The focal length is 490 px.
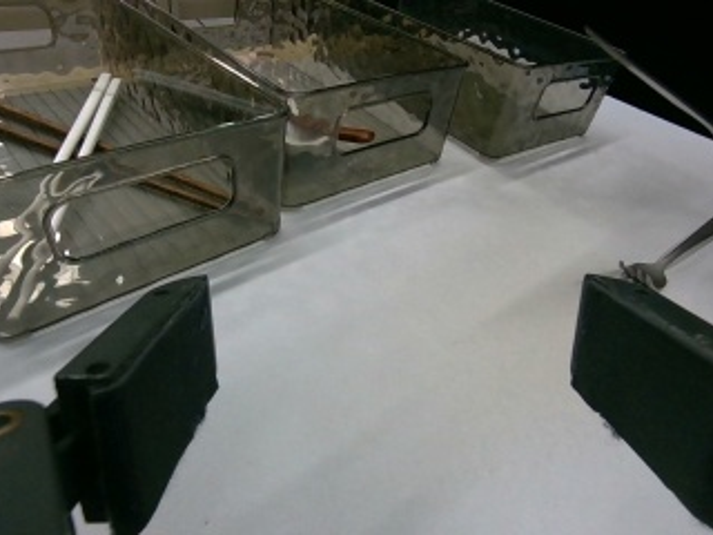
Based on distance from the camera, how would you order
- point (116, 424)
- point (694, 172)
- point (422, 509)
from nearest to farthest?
1. point (116, 424)
2. point (422, 509)
3. point (694, 172)

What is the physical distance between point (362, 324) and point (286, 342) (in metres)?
0.039

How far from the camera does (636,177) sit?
41.4 centimetres

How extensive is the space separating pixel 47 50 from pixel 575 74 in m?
0.415

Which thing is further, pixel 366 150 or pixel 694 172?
pixel 694 172

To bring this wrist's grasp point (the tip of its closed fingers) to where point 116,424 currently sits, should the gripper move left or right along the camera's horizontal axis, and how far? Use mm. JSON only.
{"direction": "left", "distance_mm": 41}

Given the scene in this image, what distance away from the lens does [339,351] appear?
0.228 m

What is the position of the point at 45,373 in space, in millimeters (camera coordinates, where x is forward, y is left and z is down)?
(198, 128, 44)

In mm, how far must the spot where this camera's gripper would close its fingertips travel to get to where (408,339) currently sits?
131

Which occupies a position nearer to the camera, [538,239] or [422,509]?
[422,509]

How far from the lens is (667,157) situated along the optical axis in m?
0.457

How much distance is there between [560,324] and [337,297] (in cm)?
12.2

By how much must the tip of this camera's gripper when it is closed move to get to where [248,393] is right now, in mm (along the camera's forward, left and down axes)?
(91, 55, 46)

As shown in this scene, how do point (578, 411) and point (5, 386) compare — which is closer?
point (5, 386)

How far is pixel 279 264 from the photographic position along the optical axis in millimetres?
268

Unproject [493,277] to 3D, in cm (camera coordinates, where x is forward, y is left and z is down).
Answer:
(28.6, -8.1, 0.6)

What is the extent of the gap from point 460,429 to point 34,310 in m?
0.187

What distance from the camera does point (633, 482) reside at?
199 millimetres

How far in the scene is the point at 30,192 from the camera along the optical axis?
0.574 ft

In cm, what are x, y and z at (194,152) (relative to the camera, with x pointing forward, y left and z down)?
(21.2, 7.1, -5.0)

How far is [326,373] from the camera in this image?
8.57 inches

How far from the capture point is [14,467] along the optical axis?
0.053 m

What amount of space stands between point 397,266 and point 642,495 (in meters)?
0.157

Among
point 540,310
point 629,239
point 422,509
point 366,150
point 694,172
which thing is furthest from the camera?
point 694,172

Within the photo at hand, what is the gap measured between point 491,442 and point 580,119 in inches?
13.59

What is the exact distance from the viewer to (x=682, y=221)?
0.369 m

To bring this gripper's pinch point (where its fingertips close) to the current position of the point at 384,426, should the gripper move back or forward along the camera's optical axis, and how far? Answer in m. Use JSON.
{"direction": "forward", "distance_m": 0.089}
